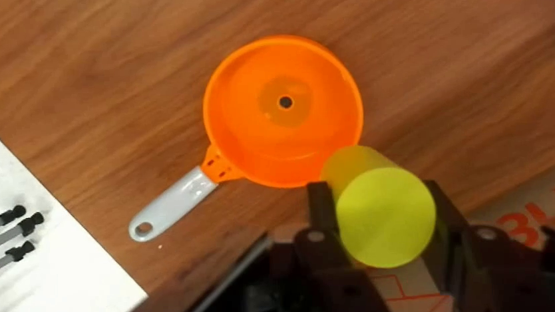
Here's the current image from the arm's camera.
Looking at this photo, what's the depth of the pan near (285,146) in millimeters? 298 mm
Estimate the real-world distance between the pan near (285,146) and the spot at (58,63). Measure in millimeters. 141 mm
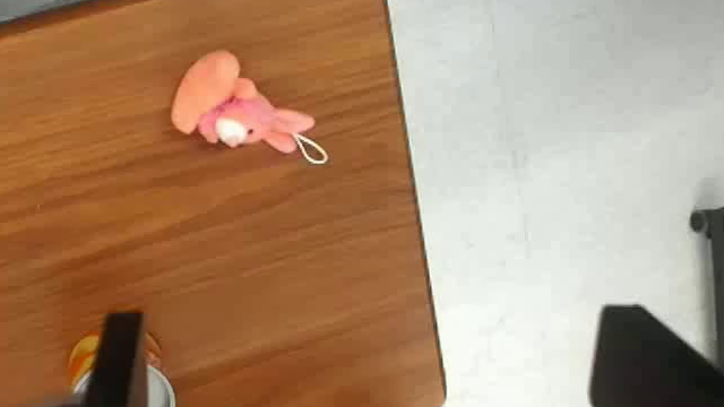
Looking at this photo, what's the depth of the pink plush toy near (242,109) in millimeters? 492 mm
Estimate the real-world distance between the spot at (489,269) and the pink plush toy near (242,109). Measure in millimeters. 1004 mm
